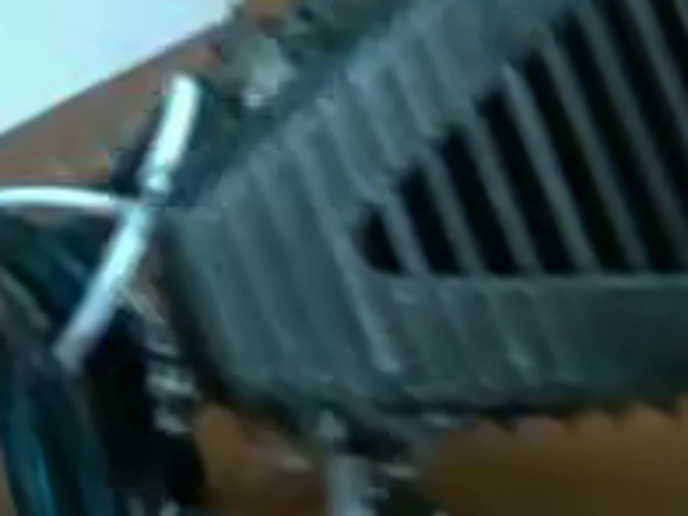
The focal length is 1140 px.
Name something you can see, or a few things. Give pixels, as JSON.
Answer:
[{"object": "black cables", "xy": [36, 408]}]

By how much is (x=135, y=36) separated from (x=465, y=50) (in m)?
0.820

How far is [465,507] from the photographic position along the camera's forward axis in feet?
1.661

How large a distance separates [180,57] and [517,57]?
2.791 ft

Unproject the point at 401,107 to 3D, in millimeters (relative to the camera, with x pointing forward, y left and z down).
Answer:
(92, -4, -12)

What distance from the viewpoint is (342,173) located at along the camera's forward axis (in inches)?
3.52

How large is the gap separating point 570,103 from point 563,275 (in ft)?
0.047

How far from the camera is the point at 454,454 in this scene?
1.758ft

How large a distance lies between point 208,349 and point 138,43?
0.835 metres

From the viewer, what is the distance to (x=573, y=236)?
0.323ft

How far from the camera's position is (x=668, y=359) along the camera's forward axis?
0.102 meters

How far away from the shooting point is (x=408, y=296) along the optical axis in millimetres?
91

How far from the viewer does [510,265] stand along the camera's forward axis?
0.098 metres

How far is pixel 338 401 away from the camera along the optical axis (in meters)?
0.089

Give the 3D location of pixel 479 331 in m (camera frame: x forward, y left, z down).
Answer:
(0.094, -0.010, 0.006)
